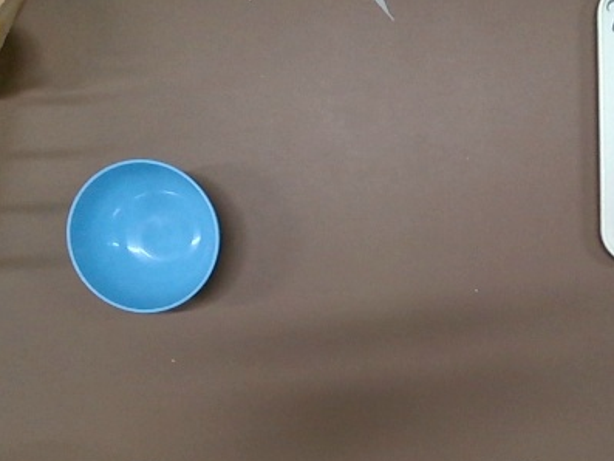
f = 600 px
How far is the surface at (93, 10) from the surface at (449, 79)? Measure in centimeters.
33.8 cm

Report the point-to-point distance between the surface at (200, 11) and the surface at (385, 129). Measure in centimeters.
20.4 cm

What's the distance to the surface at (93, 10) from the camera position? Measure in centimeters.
58.9 cm

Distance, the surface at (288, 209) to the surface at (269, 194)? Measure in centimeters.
2.3 cm

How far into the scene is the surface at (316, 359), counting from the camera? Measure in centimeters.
57.8 cm

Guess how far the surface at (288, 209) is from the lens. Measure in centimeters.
57.5 cm

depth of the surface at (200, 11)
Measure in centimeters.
57.6 cm

